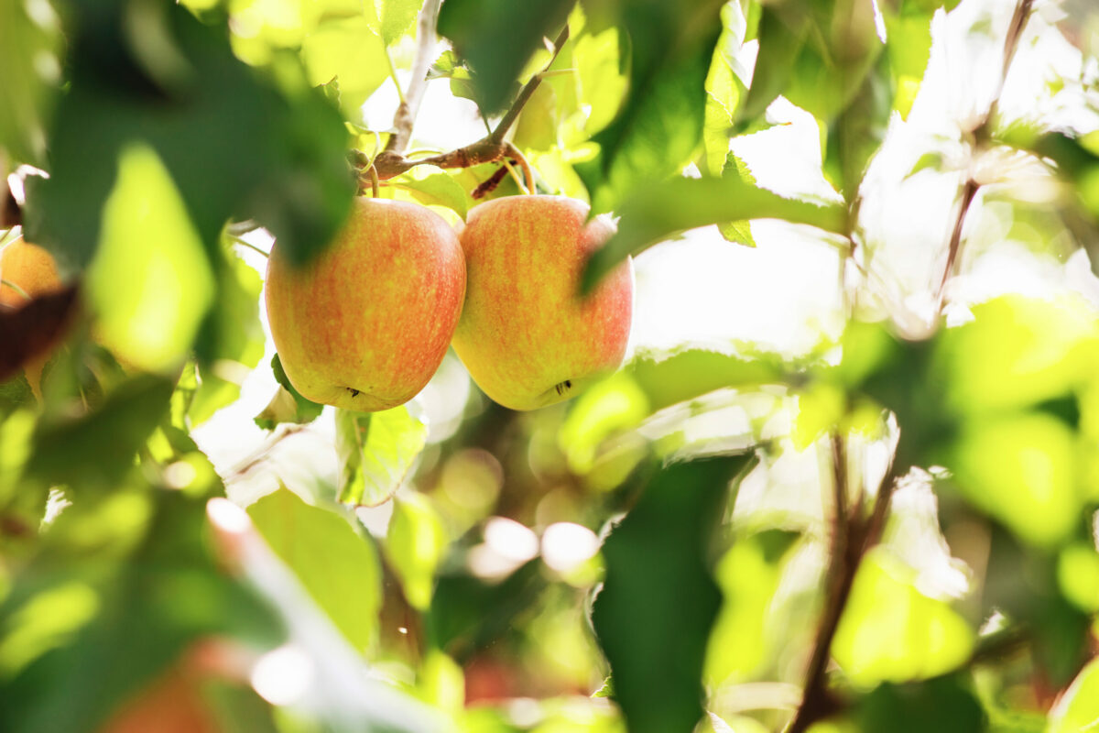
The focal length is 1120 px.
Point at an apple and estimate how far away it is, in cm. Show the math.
Position in the image: (538, 301)
Edges: (532, 196), (545, 404)
Apparent size = √((545 - 532)² + (404 - 196)²) = 208 px
True size ≈ 7.8 cm
Distance from the camera = focal length × true size / apparent size = 1120 × 7.8 / 208 = 42.0 cm
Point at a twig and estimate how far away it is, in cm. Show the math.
Position in the image: (462, 154)
Edges: (374, 165), (567, 39)
Apparent size = √((567 - 374)² + (165 - 39)²) = 230 px
True size ≈ 8.8 cm
Distance from the camera = focal length × true size / apparent size = 1120 × 8.8 / 230 = 42.9 cm
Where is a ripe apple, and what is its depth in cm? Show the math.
Position in the image: (368, 308)
Edges: (300, 391), (440, 218)
Apparent size = √((440 - 300)² + (391 - 218)²) = 223 px
True size ≈ 7.7 cm
Distance from the camera = focal length × true size / apparent size = 1120 × 7.7 / 223 = 38.7 cm
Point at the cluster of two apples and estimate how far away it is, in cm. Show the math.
Position in the image: (450, 301)
Edges: (268, 318), (631, 291)
Apparent size = √((631 - 268)² + (318 - 291)²) = 364 px
True size ≈ 13.2 cm
Distance from the camera = focal length × true size / apparent size = 1120 × 13.2 / 364 = 40.6 cm
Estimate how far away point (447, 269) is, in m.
0.397
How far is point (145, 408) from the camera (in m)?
0.246
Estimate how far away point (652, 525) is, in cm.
22.3
